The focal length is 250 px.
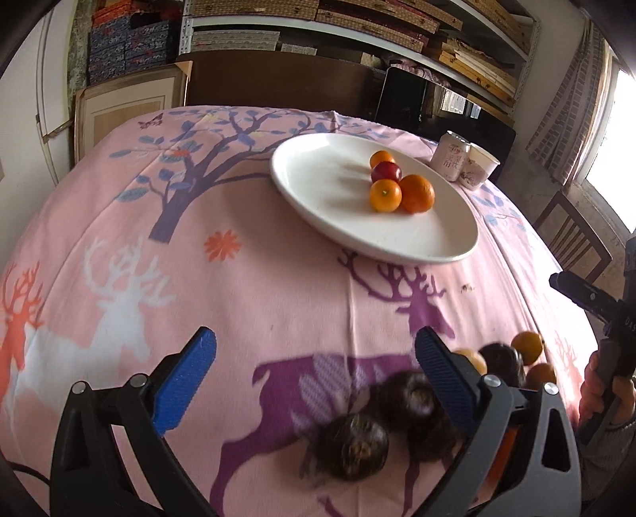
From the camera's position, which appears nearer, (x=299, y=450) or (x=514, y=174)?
(x=299, y=450)

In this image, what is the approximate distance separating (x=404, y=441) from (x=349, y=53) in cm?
134.4

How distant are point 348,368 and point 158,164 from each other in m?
0.33

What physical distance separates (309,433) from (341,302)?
0.10m

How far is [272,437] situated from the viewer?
0.366 feet

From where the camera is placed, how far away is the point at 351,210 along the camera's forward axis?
25.6 centimetres

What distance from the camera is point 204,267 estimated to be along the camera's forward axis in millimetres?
177

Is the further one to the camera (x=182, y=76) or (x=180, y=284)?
(x=182, y=76)

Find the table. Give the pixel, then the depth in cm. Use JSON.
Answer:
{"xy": [258, 286], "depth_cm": 17.7}

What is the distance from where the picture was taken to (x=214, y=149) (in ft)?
0.99

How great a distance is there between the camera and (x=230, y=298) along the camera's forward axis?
166 mm

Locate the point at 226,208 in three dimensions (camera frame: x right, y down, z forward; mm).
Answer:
(-87, -52, 225)

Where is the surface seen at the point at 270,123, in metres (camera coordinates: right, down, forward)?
(-0.082, -0.254, 0.395)

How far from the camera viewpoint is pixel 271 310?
0.17m

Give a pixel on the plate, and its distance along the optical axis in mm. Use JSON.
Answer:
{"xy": [309, 187], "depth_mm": 266}

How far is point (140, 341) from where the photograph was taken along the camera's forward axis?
0.415ft

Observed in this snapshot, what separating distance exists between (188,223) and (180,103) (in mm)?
967

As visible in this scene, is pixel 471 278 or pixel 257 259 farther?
pixel 471 278

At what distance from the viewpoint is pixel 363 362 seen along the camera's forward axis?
0.15 m
